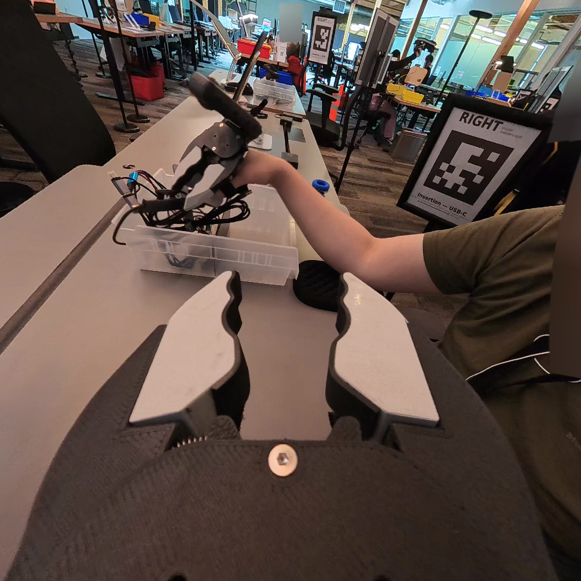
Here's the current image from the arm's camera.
| distance from camera to the framed sign @ (468, 166) (mm) | 660 |
| viewer distance to the bin @ (251, 254) (mm) | 410 |
| closer to viewer point (135, 145) vs point (445, 129) | point (445, 129) |
| distant one of point (197, 283), point (523, 266) | point (197, 283) |
